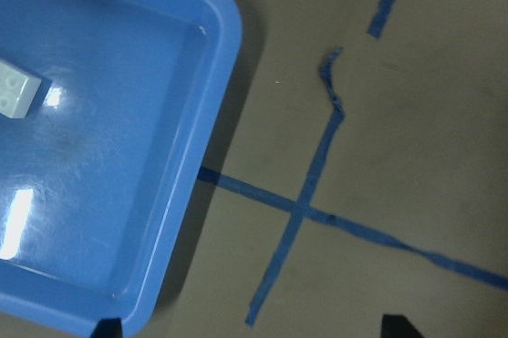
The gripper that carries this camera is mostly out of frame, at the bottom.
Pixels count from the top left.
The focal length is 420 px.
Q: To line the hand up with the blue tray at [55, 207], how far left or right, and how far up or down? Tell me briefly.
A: It needs 13.8 centimetres to the left and 1.7 centimetres up.
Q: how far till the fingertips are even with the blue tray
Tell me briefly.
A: 16.7 centimetres more.
